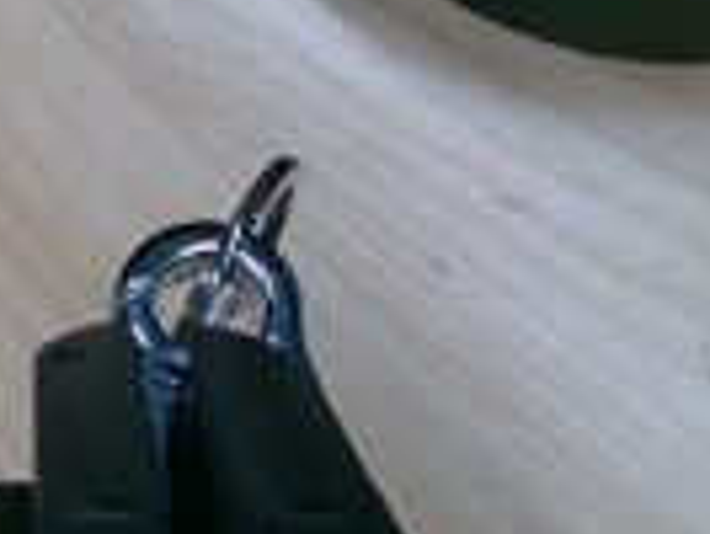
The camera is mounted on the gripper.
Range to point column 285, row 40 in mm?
206 mm.
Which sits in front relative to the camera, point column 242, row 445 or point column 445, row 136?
Point column 242, row 445.
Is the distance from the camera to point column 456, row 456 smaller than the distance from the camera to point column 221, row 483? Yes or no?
No.
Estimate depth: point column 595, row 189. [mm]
210 mm.
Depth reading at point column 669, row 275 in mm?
209 mm.
